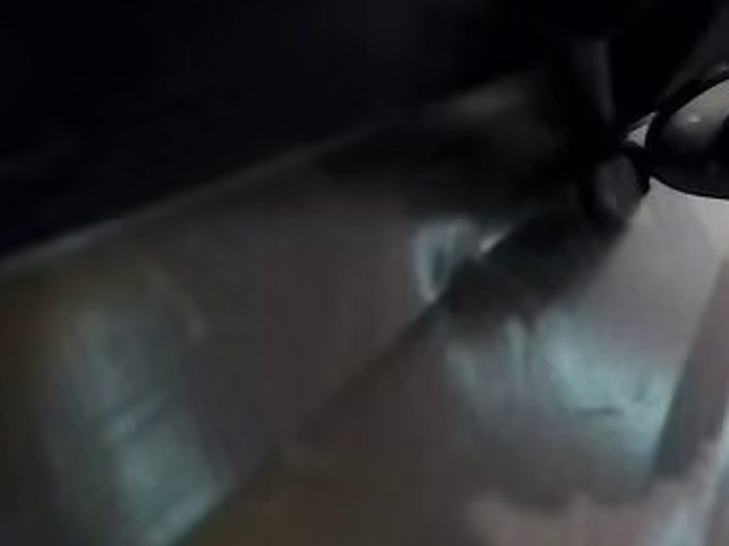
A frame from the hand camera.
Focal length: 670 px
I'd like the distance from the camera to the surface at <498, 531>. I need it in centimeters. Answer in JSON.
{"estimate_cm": 7.7}
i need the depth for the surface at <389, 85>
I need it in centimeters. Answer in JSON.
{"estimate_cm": 9.5}
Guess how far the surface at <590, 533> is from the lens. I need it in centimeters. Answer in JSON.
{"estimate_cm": 8.3}
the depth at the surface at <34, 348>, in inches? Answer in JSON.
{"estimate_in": 2.7}
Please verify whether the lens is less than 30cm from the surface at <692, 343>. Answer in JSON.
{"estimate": true}
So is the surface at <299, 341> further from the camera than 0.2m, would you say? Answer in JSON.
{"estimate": false}
